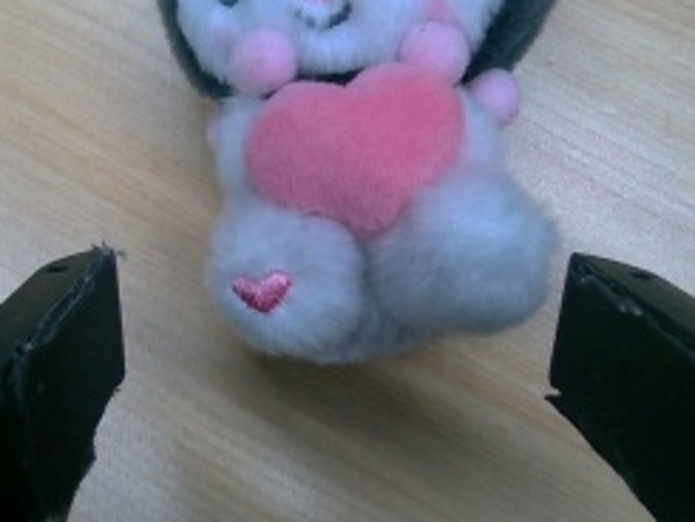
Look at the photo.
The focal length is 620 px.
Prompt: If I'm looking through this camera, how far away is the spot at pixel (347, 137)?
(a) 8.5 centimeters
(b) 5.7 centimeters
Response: a

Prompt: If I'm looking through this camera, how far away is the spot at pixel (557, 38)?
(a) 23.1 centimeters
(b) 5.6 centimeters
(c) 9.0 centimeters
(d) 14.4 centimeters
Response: d

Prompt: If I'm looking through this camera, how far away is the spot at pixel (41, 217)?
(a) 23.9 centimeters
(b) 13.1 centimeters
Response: b

